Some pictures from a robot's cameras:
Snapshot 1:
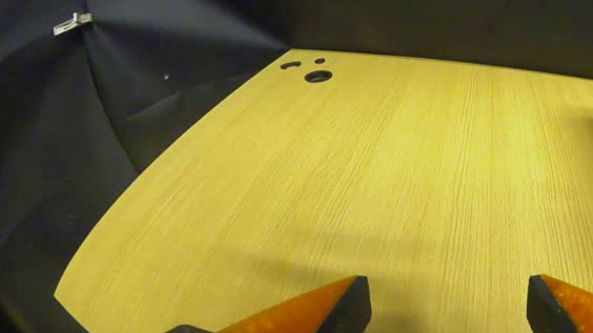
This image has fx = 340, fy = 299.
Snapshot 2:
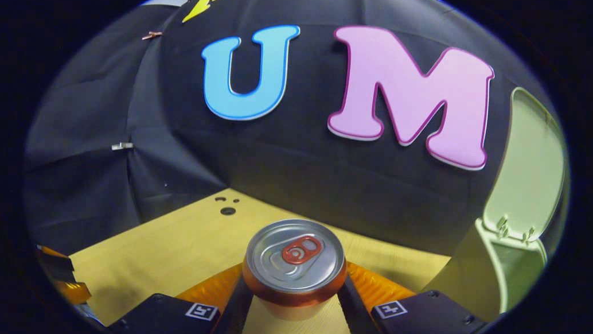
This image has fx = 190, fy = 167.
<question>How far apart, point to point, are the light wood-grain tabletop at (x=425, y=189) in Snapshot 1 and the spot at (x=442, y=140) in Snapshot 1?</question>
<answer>~10.8 centimetres.</answer>
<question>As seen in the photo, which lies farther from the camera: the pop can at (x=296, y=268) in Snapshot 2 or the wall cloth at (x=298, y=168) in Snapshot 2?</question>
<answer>The wall cloth.</answer>
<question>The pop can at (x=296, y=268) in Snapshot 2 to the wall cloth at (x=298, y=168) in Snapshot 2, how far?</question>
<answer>~40.6 centimetres.</answer>
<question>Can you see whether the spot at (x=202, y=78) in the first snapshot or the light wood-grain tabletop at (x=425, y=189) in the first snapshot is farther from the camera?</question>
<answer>The spot at (x=202, y=78) in the first snapshot.</answer>
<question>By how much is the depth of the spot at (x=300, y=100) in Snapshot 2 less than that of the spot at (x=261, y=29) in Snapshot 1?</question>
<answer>31.7 centimetres.</answer>
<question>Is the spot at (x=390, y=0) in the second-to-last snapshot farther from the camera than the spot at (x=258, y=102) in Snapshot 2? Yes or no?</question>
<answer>Yes.</answer>
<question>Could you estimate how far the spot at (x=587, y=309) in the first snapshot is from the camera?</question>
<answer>~8.1 centimetres.</answer>
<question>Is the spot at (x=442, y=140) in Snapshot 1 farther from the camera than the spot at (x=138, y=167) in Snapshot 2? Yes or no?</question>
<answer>No.</answer>
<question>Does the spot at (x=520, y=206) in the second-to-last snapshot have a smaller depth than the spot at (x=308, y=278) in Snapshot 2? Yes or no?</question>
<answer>No.</answer>
